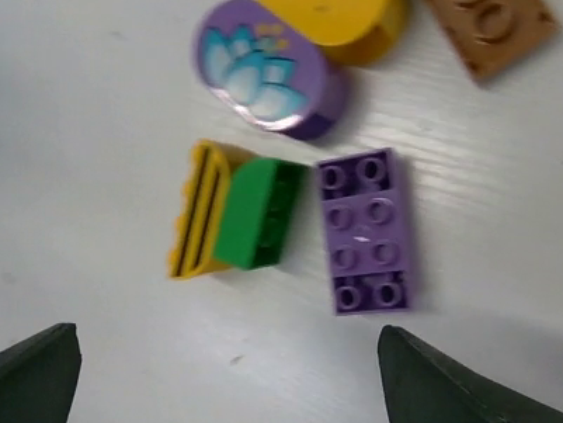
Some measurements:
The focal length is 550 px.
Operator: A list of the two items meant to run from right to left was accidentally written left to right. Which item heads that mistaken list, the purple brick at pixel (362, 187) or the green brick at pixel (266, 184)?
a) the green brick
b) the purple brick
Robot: a
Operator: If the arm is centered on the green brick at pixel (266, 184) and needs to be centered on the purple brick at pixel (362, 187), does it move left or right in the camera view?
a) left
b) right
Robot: b
